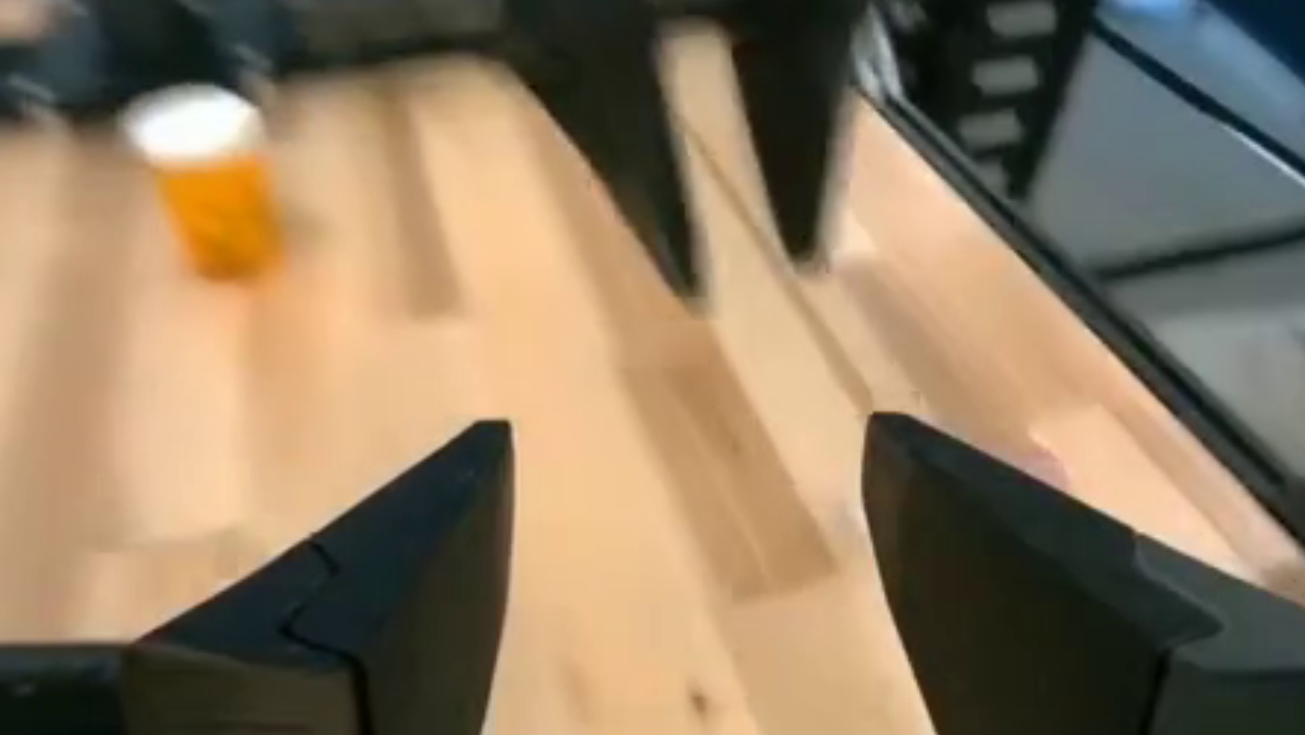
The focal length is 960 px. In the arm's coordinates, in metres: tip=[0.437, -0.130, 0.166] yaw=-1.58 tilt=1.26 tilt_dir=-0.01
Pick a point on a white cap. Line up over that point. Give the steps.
White cap: at (189, 124)
Where the gripper would land: below the picture
Error right in the picture ~ -0.172 m
Error up in the picture ~ 0.258 m
Picture right, in the arm's axes = (cos(yaw), sin(yaw)) = (cos(-1.58), sin(-1.58)) = (-0.009, -1.000)
Picture up, in the arm's axes = (-sin(yaw), cos(yaw)) = (1.000, -0.009)
Move = error right * picture right + error up * picture up = -0.172 * (-0.009, -1.000) + 0.258 * (1.000, -0.009) = (0.260, 0.170) m
Target = tip + move = (0.437, -0.130) + (0.260, 0.170) = (0.697, 0.040) m
Length of the move = sqrt(0.260**2 + 0.170**2) = 0.311 m
Already lined up (within 0.02 m)? 0.311 >= 0.02, so no
